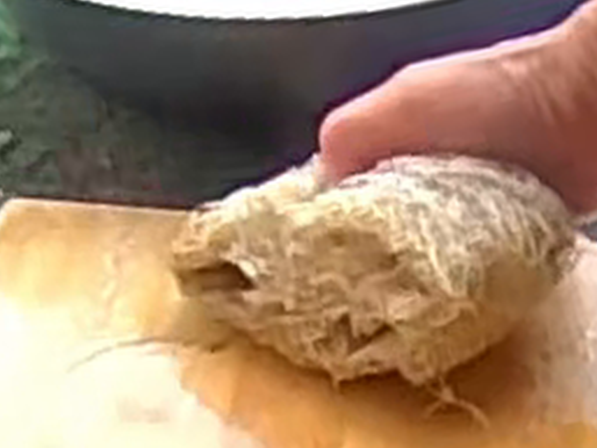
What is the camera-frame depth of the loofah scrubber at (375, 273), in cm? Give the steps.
Opposite edges: (173, 266), (569, 266)
True size across the view ~ 12.9 cm
Apparent size = 569 - 173 = 396 px
Focal length ~ 1650 px
Distance from the camera = focal length * true size / apparent size = 1650 * 12.9 / 396 = 53.8 cm
